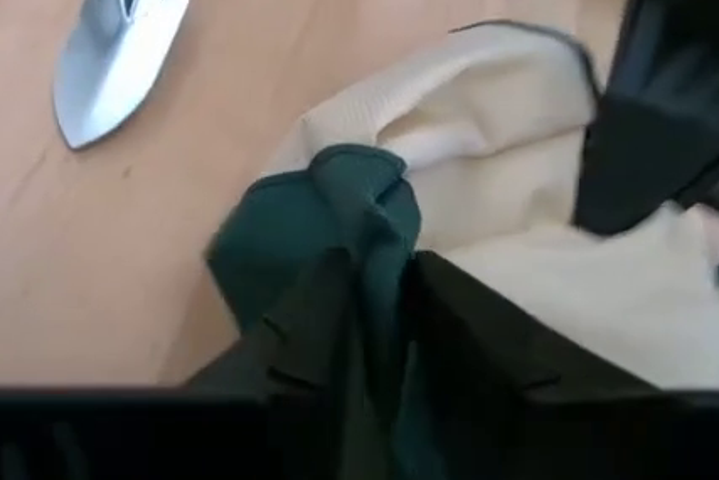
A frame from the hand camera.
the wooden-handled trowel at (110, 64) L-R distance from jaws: left 85 millimeters
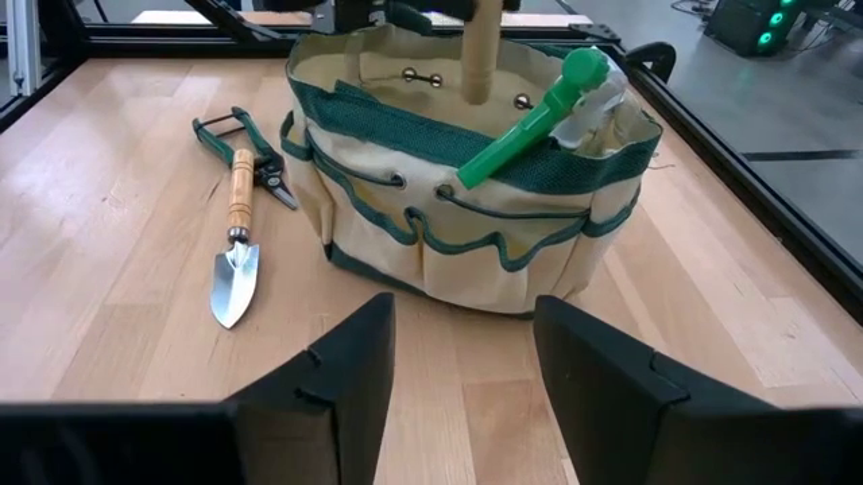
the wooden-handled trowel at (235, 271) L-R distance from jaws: left 149 millimeters
